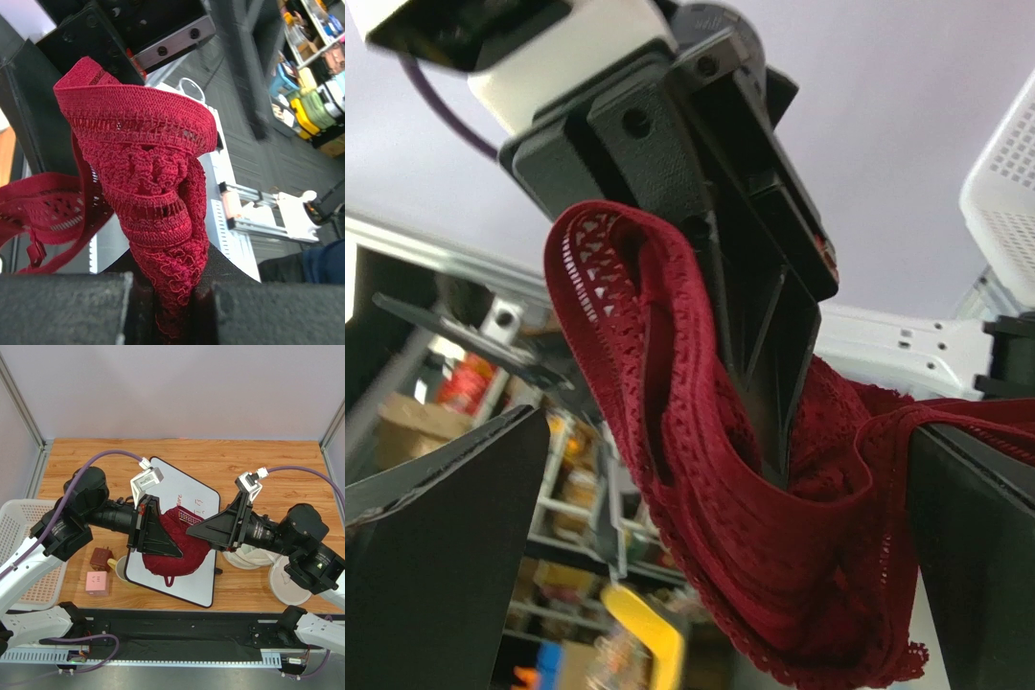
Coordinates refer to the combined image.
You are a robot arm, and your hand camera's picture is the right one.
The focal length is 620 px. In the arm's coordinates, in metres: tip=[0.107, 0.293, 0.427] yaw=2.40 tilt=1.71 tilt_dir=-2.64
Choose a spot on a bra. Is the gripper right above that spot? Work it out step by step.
Bra: at (789, 546)
Going straight down, the gripper lands at: (715, 413)
Gap right in the picture ≈ 0.003 m
Gap up in the picture ≈ -0.038 m
Picture right, in the arm's axes = (cos(yaw), sin(yaw)) = (cos(2.40), sin(2.40)) = (-0.737, 0.675)
Picture up, in the arm's axes = (-sin(yaw), cos(yaw)) = (-0.675, -0.737)
Move = gap right × picture right + gap up × picture up = 0.003 × (-0.737, 0.675) + (-0.038) × (-0.675, -0.737) = (0.023, 0.030) m
Target = tip + move = (0.107, 0.293) + (0.023, 0.030) = (0.130, 0.323) m
Length of the move = √(0.023² + 0.030²) = 0.038 m
Lined up (within 0.02 m)? 0.038 ≥ 0.02, so no
